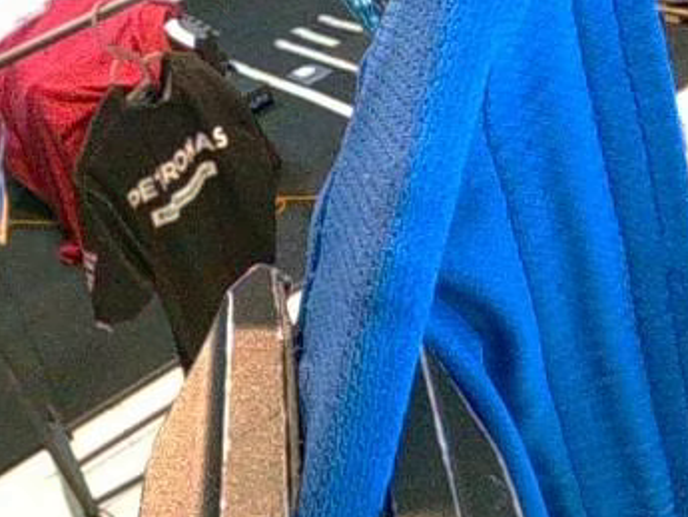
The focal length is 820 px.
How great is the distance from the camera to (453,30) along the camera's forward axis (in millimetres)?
75

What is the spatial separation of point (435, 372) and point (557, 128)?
0.041m

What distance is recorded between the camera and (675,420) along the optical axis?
129 millimetres

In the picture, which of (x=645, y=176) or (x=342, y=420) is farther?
(x=645, y=176)

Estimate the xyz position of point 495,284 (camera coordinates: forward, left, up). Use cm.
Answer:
(10.9, -1.9, -0.3)

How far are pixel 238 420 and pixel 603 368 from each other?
64 millimetres

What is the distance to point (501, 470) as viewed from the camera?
0.075 m

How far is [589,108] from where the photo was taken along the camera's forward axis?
11.0 centimetres

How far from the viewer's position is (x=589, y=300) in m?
0.117

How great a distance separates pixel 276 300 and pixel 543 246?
1.51 inches

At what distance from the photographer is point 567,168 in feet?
0.358

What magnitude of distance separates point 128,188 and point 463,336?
3.393ft

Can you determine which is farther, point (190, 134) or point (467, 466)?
point (190, 134)

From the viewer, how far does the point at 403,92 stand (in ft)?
0.245

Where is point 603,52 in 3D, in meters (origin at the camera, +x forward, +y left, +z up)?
(0.110, -0.034, 0.027)

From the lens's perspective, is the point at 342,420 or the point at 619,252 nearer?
the point at 342,420

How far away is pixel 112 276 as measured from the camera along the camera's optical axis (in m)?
1.101

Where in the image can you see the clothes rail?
[48,36]
